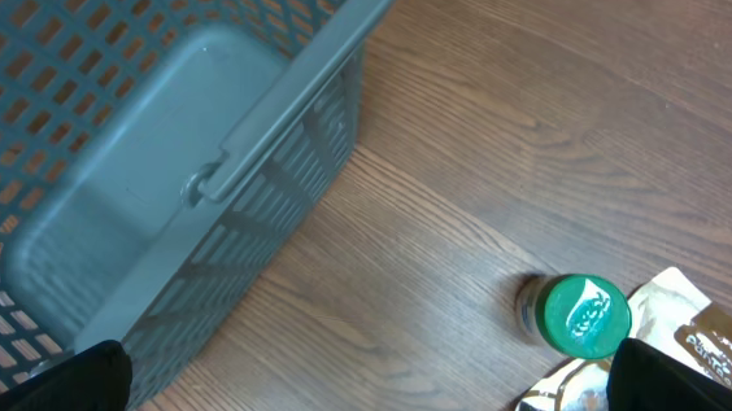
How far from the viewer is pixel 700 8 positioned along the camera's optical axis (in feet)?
1.506

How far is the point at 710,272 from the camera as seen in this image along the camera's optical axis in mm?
406

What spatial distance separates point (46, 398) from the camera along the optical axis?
6.8cm

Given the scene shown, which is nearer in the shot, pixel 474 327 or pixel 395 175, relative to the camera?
pixel 474 327

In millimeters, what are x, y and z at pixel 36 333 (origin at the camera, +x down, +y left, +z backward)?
(115, 295, -364)

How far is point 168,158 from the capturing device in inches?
16.96

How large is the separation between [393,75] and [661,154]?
285 mm

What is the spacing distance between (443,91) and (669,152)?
0.773 ft

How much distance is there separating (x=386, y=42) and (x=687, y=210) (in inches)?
13.92

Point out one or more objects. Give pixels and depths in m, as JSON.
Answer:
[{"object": "green-lidded jar", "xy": [583, 317], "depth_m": 0.322}]

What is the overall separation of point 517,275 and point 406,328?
121mm

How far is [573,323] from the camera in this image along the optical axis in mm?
322

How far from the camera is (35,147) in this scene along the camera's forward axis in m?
0.374

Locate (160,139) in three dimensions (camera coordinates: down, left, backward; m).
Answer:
(-0.069, 0.214, -0.435)

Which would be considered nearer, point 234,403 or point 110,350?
point 110,350

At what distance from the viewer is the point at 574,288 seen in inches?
12.94

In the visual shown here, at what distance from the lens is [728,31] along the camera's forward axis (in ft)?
1.484

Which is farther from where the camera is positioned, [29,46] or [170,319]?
[29,46]
